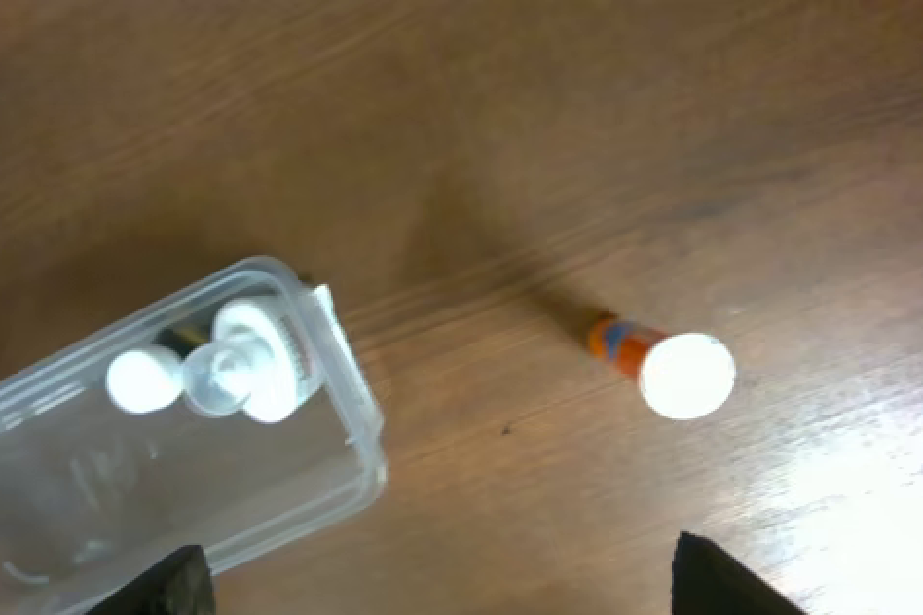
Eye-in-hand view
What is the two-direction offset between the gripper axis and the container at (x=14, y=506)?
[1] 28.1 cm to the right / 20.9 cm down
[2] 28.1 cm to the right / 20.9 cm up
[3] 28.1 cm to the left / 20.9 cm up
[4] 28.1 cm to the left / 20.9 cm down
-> [4] 28.1 cm to the left / 20.9 cm down
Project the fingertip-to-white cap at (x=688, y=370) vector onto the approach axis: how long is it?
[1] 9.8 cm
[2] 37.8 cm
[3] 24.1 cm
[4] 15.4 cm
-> [4] 15.4 cm
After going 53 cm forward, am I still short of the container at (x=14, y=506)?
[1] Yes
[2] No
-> [2] No
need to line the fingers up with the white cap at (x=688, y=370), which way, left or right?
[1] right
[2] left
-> [1] right
